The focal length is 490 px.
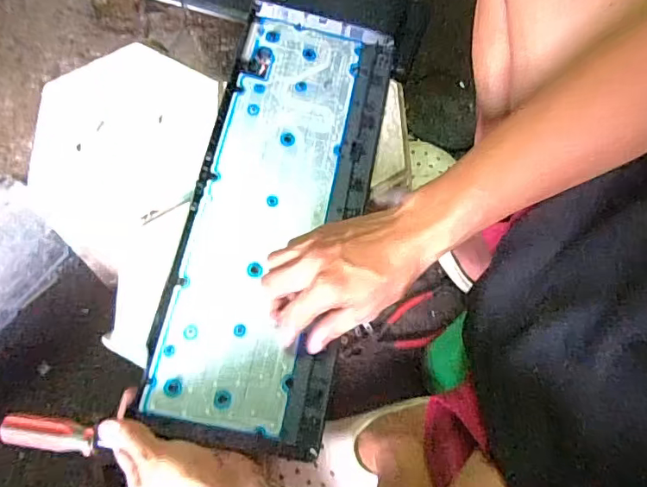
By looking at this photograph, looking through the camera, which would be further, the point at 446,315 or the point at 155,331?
the point at 446,315

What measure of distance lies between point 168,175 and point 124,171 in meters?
0.044

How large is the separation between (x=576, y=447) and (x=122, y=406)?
353 millimetres

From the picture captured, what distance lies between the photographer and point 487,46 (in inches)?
19.46

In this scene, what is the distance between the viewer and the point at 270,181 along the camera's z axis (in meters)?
0.497

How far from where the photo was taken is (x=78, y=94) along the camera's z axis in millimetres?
524

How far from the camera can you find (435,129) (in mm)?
806

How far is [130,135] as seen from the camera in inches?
20.22

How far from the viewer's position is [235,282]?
0.463m

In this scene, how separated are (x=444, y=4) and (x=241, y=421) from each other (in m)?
0.766

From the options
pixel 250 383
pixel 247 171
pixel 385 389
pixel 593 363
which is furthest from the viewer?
pixel 385 389

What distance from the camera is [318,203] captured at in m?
0.499

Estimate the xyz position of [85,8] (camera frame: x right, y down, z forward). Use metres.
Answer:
(-0.408, -0.403, 0.833)

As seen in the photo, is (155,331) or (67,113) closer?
(155,331)

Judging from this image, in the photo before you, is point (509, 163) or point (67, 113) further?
point (67, 113)

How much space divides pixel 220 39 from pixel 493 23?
0.505 metres

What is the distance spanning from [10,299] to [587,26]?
766mm

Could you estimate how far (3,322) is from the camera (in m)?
0.682

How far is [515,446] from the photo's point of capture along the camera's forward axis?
1.294 ft

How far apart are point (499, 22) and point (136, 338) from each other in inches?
18.16

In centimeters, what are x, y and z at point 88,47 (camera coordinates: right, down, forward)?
(-39.2, -32.7, 81.0)

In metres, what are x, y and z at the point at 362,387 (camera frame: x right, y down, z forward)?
(0.053, 0.195, 0.677)

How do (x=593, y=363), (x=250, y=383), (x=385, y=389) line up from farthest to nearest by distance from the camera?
1. (x=385, y=389)
2. (x=250, y=383)
3. (x=593, y=363)
